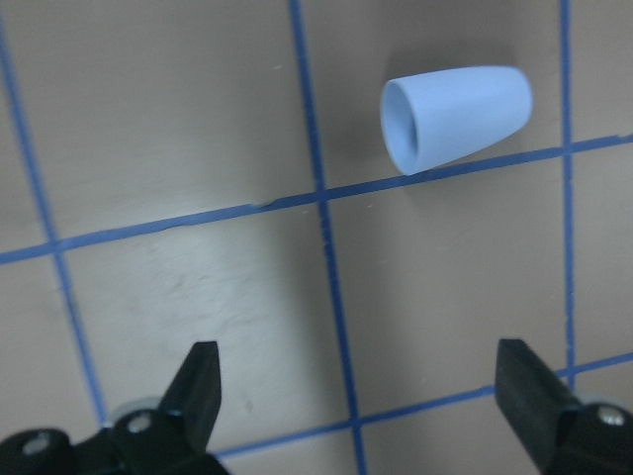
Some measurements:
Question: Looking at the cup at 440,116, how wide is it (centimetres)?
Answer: Around 7 cm across.

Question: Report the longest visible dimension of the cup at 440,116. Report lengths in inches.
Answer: I'd say 5 in.

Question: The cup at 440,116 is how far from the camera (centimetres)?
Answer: Roughly 35 cm from the viewpoint.

